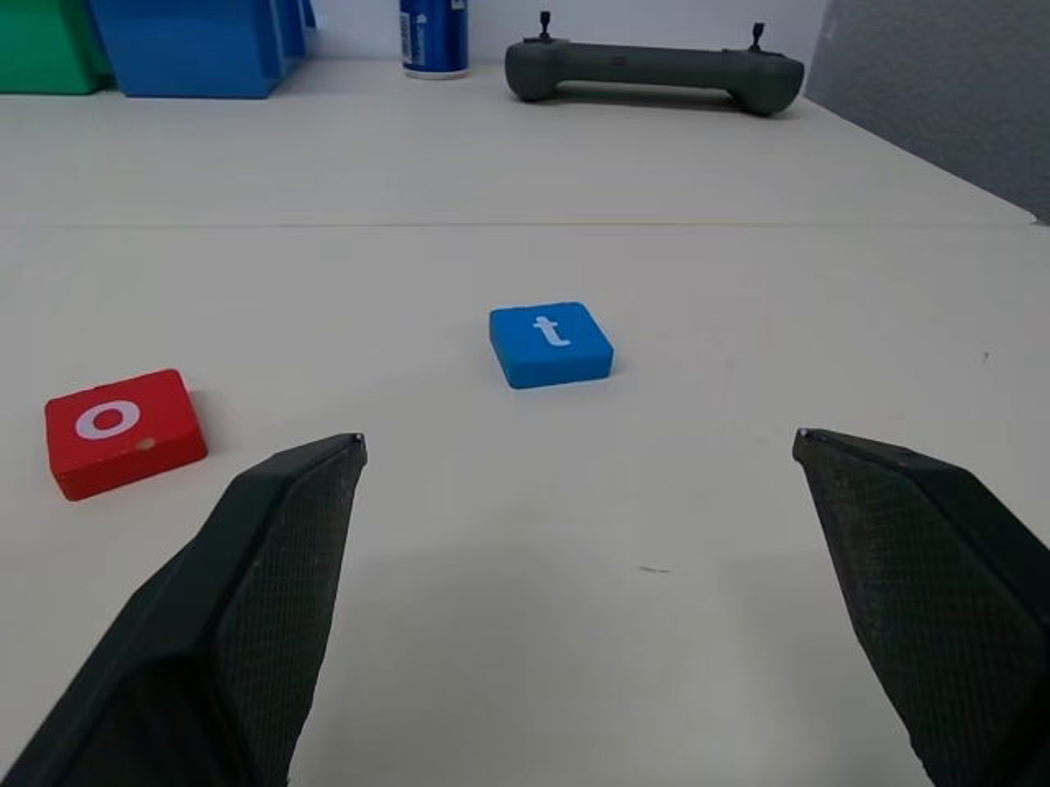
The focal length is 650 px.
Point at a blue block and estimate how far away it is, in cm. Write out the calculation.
Location: (552, 343)
Edge pixels: (496, 351), (604, 337)
Size in the image = √((604 - 496)² + (351 - 337)²) = 109 px
Physical size ≈ 3.5 cm
Distance = focal length · physical size / size in the image = 650 · 3.5 / 109 = 20.9 cm
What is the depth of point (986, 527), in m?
0.067
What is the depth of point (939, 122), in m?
0.583
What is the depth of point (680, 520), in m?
0.152
